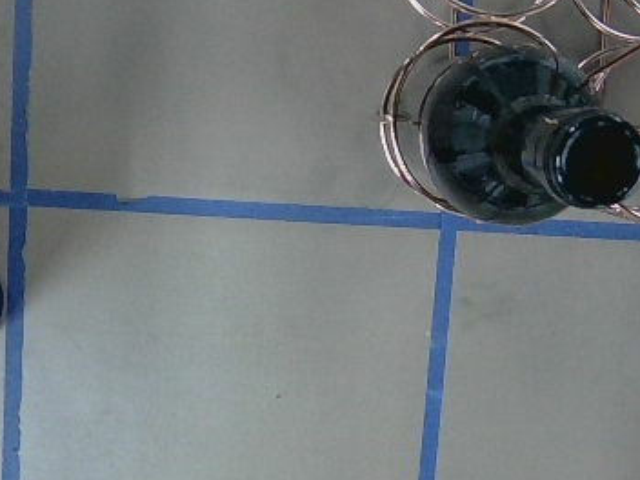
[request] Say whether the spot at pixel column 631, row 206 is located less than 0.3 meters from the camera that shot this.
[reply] No.
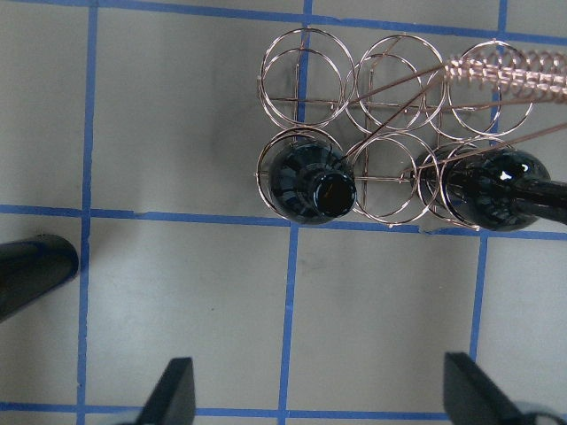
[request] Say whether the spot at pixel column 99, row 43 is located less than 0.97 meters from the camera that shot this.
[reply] Yes.
